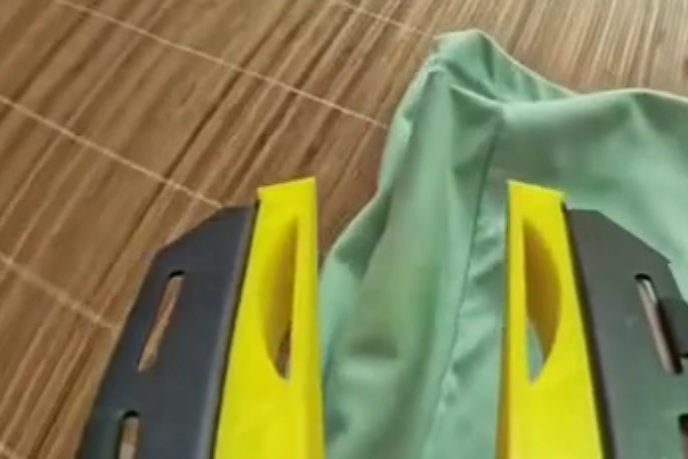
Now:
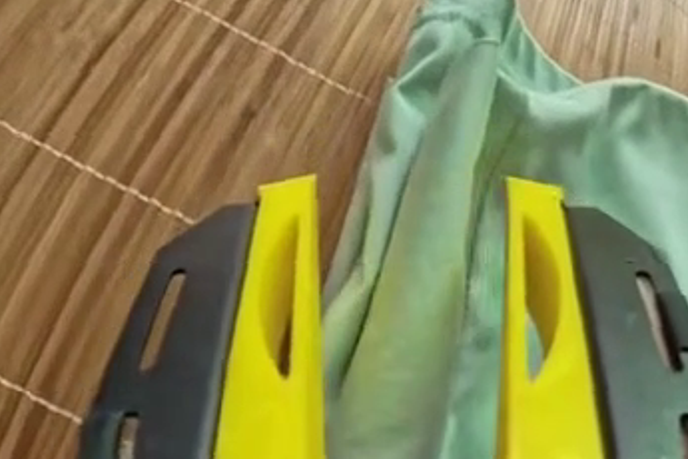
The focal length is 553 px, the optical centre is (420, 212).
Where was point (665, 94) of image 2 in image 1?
[670, 100]
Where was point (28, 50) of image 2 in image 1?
[158, 119]
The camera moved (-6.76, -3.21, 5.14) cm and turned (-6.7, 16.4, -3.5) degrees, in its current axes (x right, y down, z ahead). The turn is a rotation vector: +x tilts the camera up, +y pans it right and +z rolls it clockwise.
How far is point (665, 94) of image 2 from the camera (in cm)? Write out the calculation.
In image 1: (670, 100)
Lens distortion: too large to triangulate
Estimated depth: about 27.6 cm
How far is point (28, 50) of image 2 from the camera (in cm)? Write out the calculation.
In image 1: (158, 119)
Lens distortion: too large to triangulate
Estimated depth: about 17.6 cm
